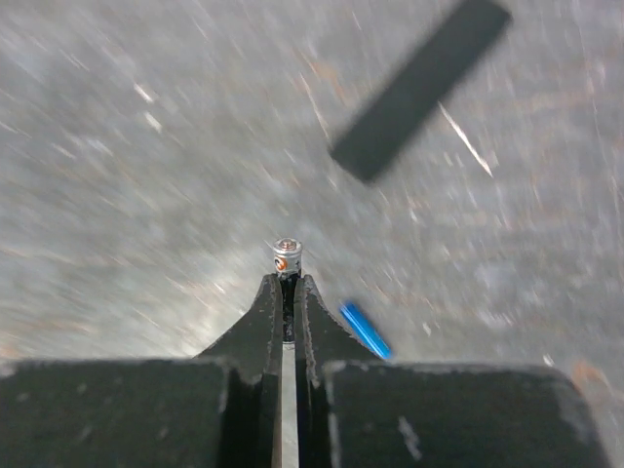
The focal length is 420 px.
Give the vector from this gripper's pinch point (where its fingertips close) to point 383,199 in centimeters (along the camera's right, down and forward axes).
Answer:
(5.5, -4.0, 13.5)

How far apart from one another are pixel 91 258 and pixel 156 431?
30.7 centimetres

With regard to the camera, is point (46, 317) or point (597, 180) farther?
point (46, 317)

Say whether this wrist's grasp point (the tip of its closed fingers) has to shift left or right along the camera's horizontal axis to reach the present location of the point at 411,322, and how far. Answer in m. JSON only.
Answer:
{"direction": "right", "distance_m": 0.071}

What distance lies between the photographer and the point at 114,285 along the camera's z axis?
11.59 inches

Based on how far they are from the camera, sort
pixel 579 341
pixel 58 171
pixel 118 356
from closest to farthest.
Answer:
pixel 579 341 < pixel 118 356 < pixel 58 171

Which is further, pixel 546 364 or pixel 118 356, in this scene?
pixel 118 356

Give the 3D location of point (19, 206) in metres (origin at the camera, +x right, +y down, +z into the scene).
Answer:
(-0.225, -0.021, 0.312)

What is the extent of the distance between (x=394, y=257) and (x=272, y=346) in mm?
201

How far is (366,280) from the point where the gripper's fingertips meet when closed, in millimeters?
135

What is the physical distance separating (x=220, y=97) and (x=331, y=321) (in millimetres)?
251

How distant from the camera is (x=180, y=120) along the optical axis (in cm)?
30.9

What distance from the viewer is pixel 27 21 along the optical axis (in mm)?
338

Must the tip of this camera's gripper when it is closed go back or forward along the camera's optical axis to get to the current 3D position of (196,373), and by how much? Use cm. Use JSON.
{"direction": "back", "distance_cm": 11.5}

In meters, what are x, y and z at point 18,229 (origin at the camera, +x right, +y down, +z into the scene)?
(-0.223, -0.003, 0.309)

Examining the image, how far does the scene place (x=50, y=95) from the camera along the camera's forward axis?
32.5 cm

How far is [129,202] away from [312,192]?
0.135 metres

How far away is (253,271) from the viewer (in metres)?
0.285

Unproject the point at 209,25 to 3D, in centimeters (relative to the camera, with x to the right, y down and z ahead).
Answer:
(-7.9, -15.9, 31.9)

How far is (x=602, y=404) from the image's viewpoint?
252 mm

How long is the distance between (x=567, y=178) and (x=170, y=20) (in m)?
0.308

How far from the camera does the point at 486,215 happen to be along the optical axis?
275 mm

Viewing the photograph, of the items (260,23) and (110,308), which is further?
(260,23)

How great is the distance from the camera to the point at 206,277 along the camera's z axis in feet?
0.945

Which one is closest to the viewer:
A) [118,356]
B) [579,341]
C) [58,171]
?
[579,341]

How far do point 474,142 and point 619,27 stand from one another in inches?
4.82

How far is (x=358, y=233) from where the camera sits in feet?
0.925
